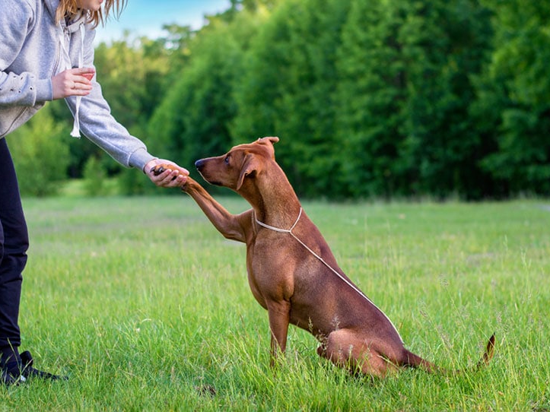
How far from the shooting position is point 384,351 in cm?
383

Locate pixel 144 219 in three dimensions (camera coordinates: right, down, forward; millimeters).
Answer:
(-3835, 390, 19302)

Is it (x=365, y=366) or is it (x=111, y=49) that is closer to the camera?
(x=365, y=366)

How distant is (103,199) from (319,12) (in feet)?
57.3

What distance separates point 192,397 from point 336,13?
105 feet

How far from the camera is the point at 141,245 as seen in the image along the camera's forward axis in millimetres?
11115

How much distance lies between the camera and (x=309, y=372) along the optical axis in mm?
3926

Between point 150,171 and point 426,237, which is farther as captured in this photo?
point 426,237

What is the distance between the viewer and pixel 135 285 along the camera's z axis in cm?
725

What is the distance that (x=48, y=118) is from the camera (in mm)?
51697

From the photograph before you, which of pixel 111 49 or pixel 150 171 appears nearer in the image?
pixel 150 171

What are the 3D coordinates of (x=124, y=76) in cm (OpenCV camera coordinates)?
(-1562, -1345, 6826)

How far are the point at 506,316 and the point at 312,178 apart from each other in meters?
34.1

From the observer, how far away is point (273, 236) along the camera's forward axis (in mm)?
3996

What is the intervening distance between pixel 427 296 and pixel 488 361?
2.43m

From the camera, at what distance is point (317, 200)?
36.7 m

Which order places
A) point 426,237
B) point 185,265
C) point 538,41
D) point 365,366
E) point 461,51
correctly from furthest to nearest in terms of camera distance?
point 461,51, point 538,41, point 426,237, point 185,265, point 365,366

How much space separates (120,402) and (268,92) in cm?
3506

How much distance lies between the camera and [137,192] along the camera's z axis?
5386cm

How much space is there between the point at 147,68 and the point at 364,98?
45892 millimetres

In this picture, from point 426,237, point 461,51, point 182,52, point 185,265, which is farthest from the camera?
point 182,52

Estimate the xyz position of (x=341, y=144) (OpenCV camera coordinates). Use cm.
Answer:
(337, -312, 3334)

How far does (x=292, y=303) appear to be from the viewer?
13.2 ft
